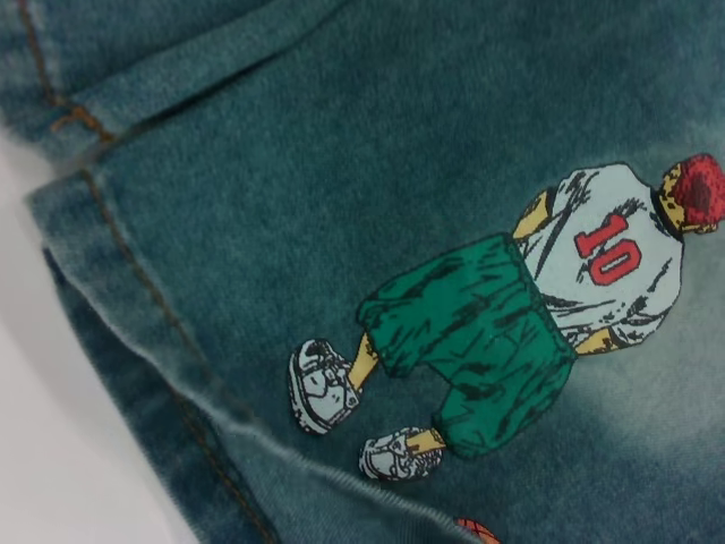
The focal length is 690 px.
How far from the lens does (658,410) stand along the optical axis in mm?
229

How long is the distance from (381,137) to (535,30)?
64 millimetres

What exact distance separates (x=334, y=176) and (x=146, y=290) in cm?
6.2

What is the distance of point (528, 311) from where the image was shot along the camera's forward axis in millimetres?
215

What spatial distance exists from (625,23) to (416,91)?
0.079 metres

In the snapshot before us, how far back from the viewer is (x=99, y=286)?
0.589 ft

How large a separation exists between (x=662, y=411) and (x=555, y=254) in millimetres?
64

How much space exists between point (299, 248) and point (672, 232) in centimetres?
13.2

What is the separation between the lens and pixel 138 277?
0.602ft

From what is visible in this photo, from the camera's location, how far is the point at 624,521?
0.219 metres

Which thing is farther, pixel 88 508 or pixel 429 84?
pixel 429 84

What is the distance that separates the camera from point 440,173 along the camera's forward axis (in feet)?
0.691

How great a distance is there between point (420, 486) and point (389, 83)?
0.120 m

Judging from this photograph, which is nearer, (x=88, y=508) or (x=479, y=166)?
(x=88, y=508)

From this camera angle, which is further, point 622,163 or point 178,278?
point 622,163

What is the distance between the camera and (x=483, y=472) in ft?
0.680

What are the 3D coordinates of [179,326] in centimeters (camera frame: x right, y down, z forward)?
(-4.7, 1.4, 18.6)

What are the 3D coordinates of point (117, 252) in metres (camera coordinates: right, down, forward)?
(-0.062, -0.006, 0.182)

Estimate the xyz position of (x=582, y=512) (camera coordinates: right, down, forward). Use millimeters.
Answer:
(70, 73, 215)

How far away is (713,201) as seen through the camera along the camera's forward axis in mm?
241

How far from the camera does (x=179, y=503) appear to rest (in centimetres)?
18.0
